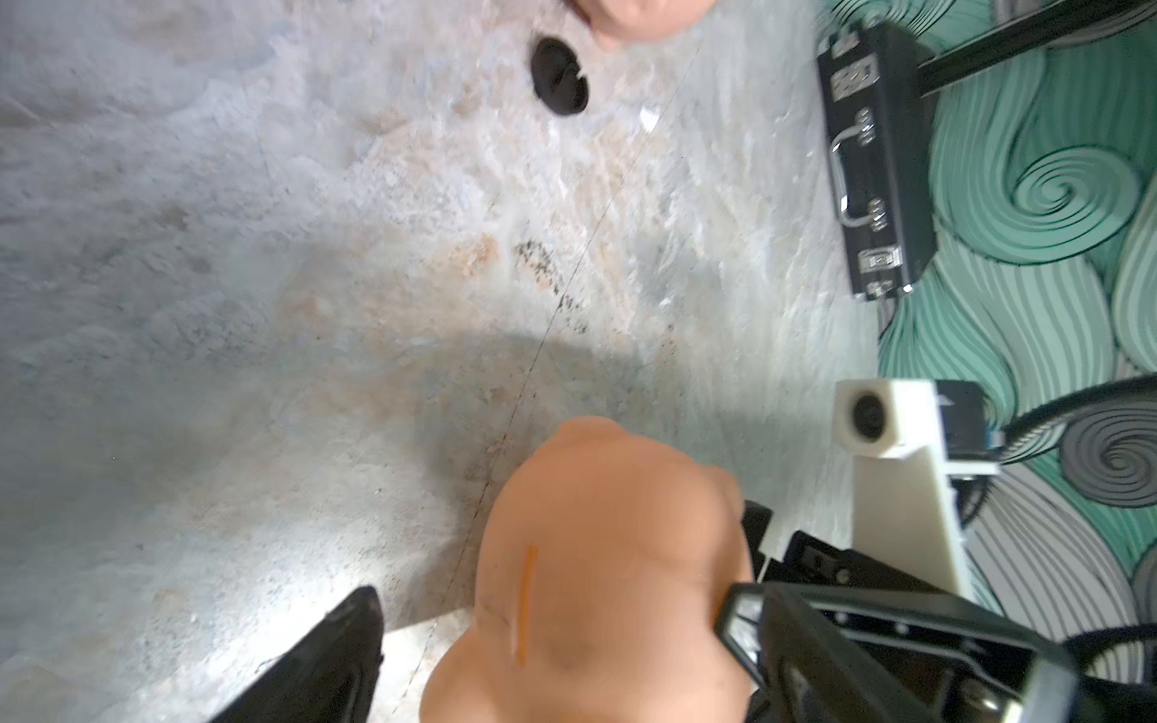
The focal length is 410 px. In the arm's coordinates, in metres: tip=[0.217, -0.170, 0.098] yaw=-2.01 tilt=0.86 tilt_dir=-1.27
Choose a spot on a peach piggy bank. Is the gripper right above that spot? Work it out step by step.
Peach piggy bank: at (612, 555)
Where the gripper would land: (421, 514)
Gap right in the picture ≈ 0.027 m
Gap up in the picture ≈ -0.002 m
Picture right, in the arm's axes = (cos(yaw), sin(yaw)) = (cos(-2.01), sin(-2.01)) = (-0.425, -0.905)
Picture up, in the arm's axes = (-sin(yaw), cos(yaw)) = (0.905, -0.425)
Move = gap right · picture right + gap up · picture up = 0.027 · (-0.425, -0.905) + (-0.002) · (0.905, -0.425) = (-0.013, -0.024) m
Target = tip + move = (0.217, -0.170) + (-0.013, -0.024) = (0.204, -0.194) m
Length of the move = √((-0.013)² + (-0.024)²) = 0.027 m
Lined up (within 0.02 m)? 0.027 ≥ 0.02, so no
